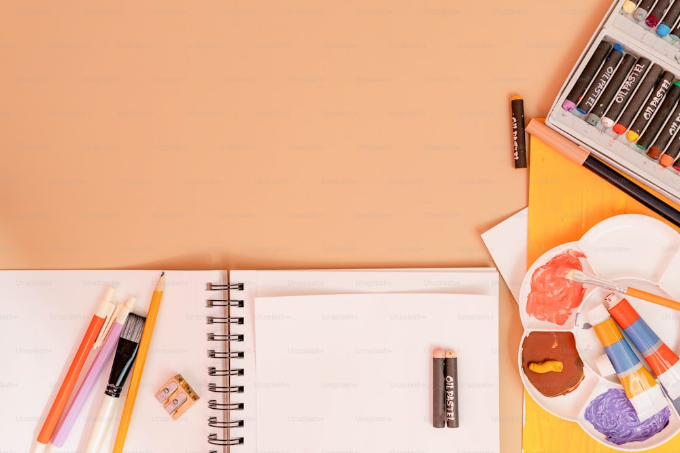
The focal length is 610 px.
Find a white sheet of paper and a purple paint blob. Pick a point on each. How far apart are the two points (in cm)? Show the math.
White sheet of paper: pixel (510, 248), depth ~ 53.4 cm
Purple paint blob: pixel (623, 418), depth ~ 51.5 cm
Gap across the image ~ 16.8 cm
Depth gap = 53.4 - 51.5 = 1.9 cm
Straight-line distance = sqrt(gap across the image**2 + depth gap**2) = sqrt(16.8**2 + 1.9**2) = 16.9 cm
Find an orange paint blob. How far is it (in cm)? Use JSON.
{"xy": [555, 288], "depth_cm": 52.0}
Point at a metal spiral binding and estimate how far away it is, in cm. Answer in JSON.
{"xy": [227, 360], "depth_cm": 53.9}
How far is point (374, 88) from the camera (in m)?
0.537
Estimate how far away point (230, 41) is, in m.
0.538
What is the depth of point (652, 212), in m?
0.526
